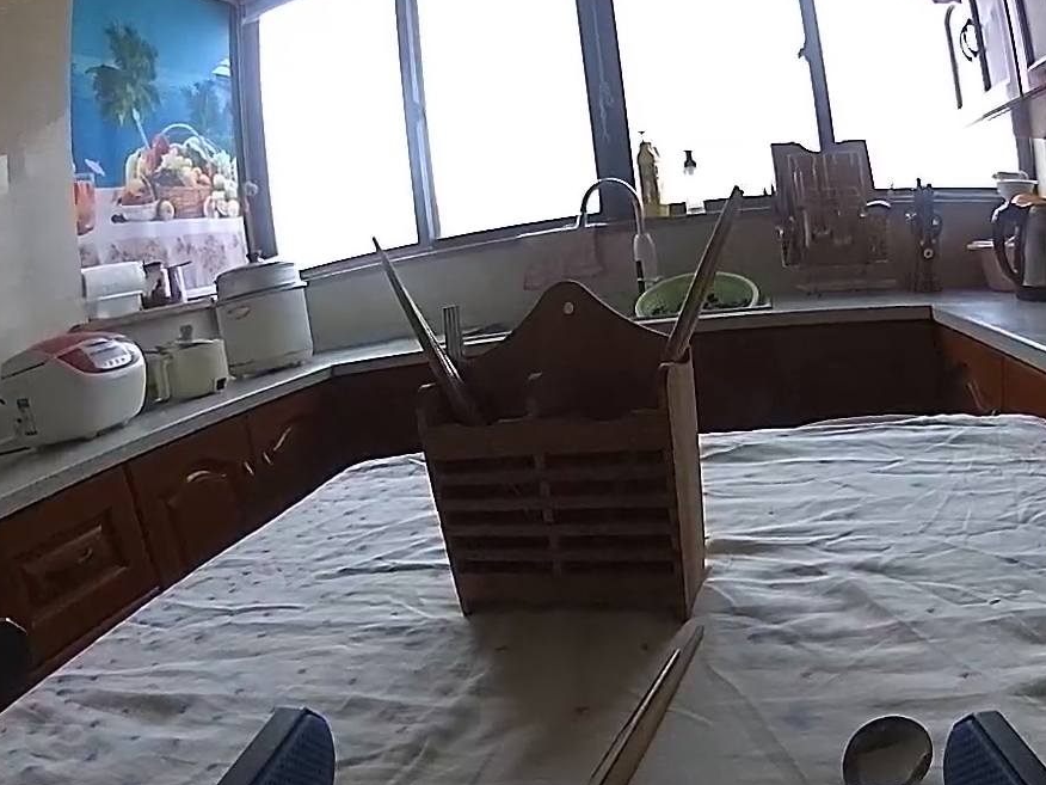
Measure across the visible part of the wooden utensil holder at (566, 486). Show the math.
Real size ≈ 19.0 cm
Edges: (549, 288), (570, 606)
Size in pixels = √((570 - 549)² + (606 - 288)²) = 319 px
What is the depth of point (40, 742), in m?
0.305
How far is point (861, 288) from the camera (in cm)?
181.6
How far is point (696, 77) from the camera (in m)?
2.030
